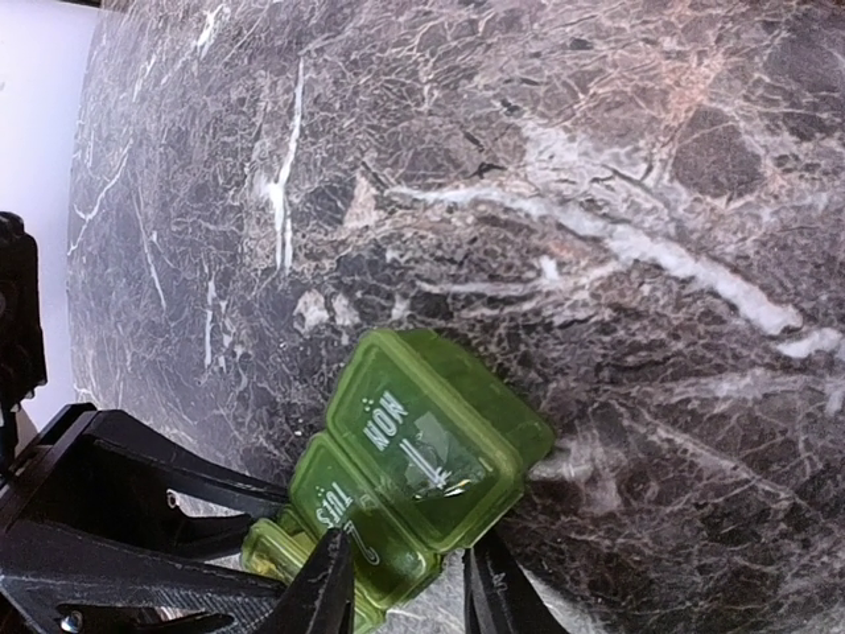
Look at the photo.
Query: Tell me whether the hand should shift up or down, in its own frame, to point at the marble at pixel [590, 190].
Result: Shift up.
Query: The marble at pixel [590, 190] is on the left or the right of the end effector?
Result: I'm going with right.
